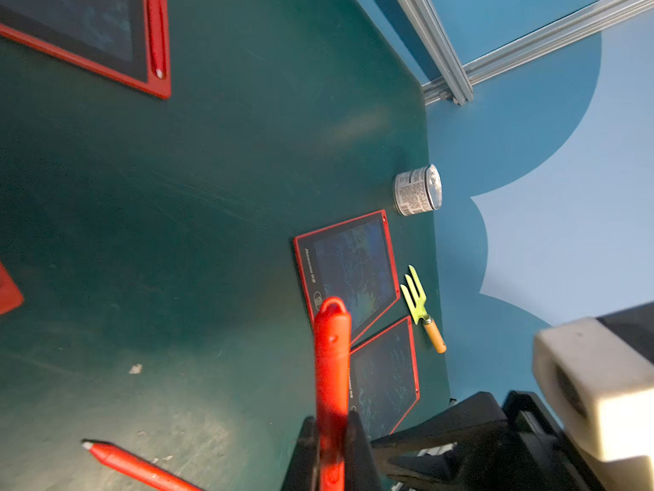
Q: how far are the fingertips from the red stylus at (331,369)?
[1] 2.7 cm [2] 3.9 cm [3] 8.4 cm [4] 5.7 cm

[1]

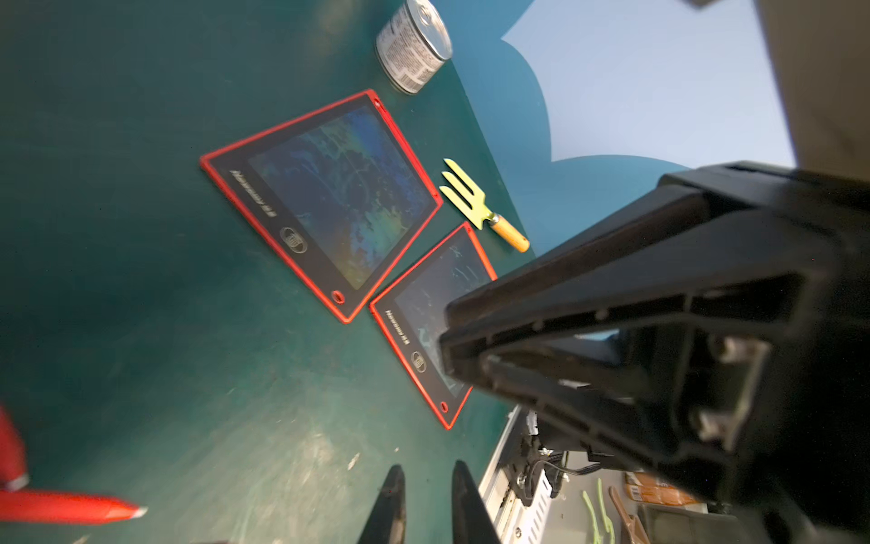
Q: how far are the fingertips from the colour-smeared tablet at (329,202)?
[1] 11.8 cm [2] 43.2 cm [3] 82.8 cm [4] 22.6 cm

[4]

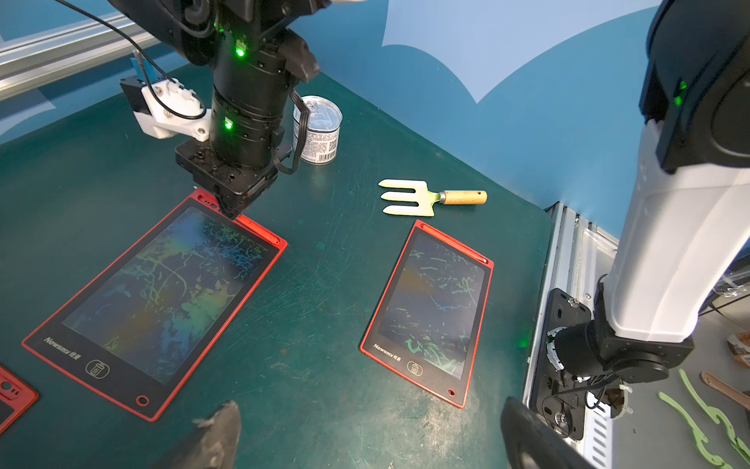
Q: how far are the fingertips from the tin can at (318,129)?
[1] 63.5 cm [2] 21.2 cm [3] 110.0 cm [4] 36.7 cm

[4]

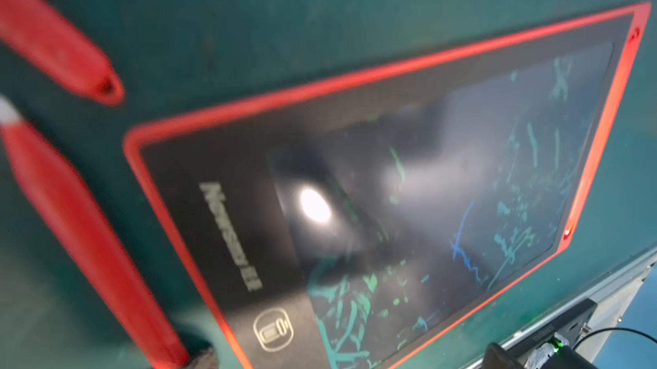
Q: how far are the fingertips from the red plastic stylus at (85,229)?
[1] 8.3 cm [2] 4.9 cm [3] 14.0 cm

[1]

